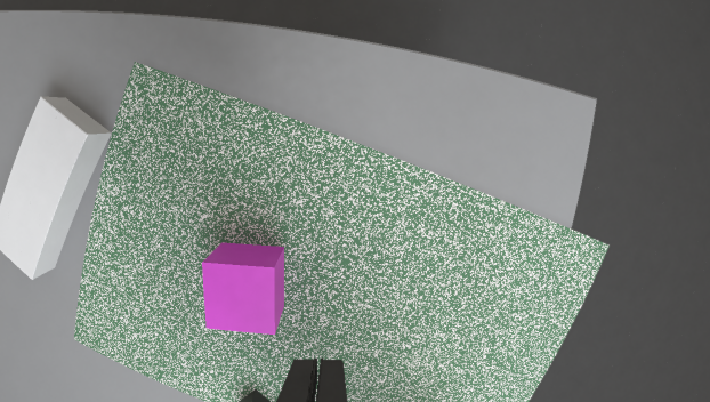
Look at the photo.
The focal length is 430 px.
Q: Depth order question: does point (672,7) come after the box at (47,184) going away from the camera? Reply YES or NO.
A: YES
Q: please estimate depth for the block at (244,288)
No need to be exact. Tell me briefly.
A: The range from the camera to the block at (244,288) is 31 centimeters.
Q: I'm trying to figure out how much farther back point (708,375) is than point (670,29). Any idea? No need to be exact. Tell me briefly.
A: Taking point (670,29) as the reference, point (708,375) is farther away by 26 centimeters.
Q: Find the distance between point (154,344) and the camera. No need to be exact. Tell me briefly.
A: In camera coordinates, point (154,344) has a depth of 37 centimeters.
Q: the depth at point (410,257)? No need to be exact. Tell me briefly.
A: The depth of point (410,257) is 36 centimeters.
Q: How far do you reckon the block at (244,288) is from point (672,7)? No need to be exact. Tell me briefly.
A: Taking depth into account, the block at (244,288) and point (672,7) are 158 centimeters apart.
